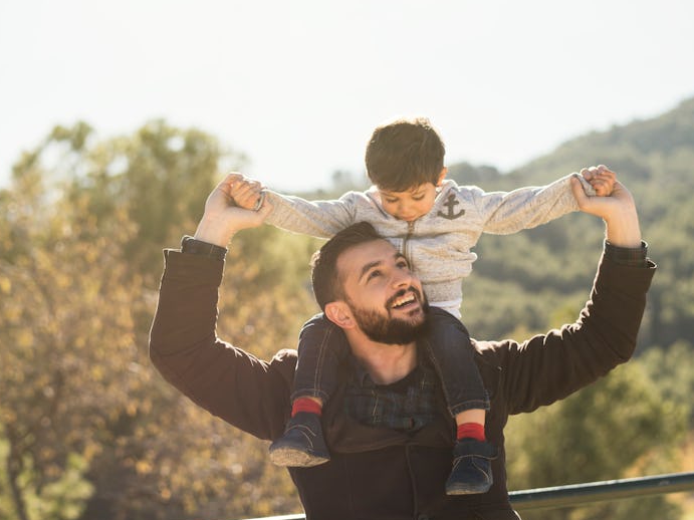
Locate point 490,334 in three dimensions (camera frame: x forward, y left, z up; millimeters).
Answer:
(45795, -7894, -4112)

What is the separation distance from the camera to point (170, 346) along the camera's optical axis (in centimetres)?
195

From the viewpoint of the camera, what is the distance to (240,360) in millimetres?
2038

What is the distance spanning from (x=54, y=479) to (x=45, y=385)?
194 cm

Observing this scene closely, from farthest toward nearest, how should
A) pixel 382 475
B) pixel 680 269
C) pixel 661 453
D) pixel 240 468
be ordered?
pixel 680 269
pixel 661 453
pixel 240 468
pixel 382 475

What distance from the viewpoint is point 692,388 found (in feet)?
183

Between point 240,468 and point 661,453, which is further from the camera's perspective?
point 661,453

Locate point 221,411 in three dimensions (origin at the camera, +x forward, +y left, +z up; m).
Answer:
(1.99, 0.30, -0.36)

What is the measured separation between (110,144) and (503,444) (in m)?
18.3

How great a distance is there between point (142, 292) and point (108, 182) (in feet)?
20.7

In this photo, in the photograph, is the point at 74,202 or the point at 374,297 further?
the point at 74,202

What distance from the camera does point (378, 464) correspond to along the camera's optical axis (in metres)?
1.86

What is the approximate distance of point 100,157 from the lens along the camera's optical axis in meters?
18.8

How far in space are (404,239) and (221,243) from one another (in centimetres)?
47

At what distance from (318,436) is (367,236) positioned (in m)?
0.53

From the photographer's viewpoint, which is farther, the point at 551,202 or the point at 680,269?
the point at 680,269

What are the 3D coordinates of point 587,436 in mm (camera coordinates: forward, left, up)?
(19998, -5775, -4241)

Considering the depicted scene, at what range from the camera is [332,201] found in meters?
2.17

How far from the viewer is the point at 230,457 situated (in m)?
11.7

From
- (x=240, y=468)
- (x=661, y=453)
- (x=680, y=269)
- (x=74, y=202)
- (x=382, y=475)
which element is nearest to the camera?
(x=382, y=475)

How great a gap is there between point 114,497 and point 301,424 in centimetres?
1174

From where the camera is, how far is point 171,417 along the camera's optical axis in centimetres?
1215

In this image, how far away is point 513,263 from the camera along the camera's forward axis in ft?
201
